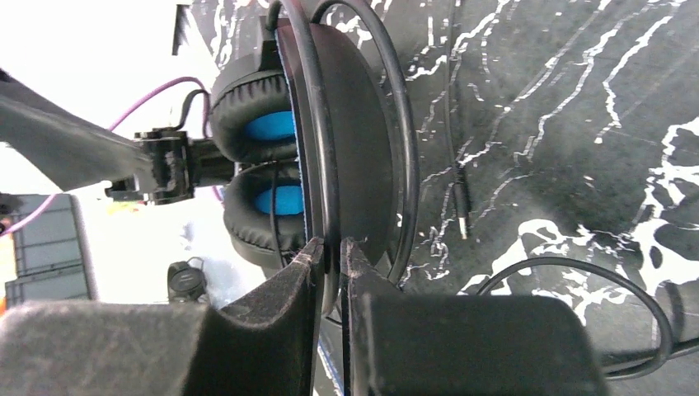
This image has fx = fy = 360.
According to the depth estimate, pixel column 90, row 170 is 190 millimetres from the camera.
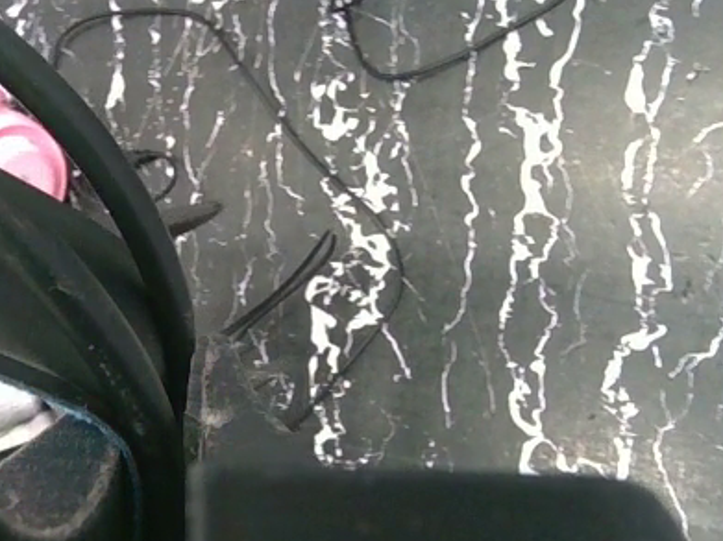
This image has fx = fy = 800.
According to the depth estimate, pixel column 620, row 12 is 481 millimetres from the camera.
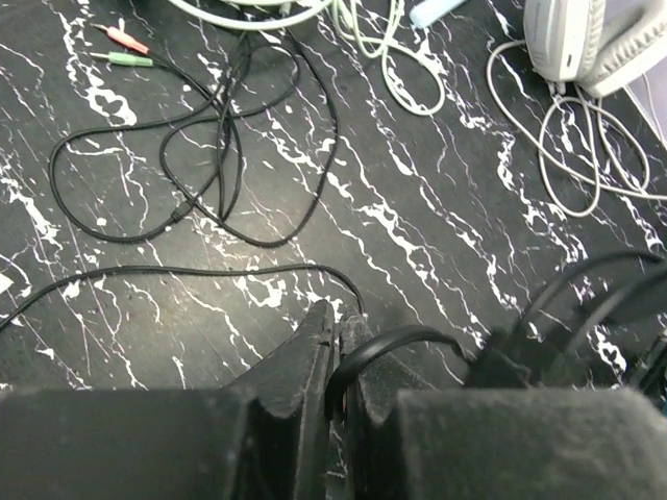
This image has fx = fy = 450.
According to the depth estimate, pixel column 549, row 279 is 481 millimetres from the camera.
